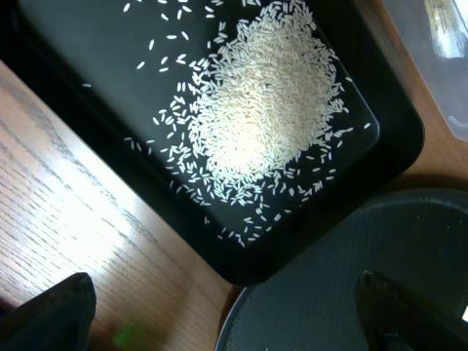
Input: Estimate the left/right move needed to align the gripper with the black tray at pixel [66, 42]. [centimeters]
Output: 11.1 cm to the left, more or less.
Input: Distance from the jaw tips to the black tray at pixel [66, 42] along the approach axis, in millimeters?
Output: Roughly 164 mm.
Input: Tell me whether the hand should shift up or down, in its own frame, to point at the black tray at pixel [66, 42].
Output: It's up in the gripper's frame.
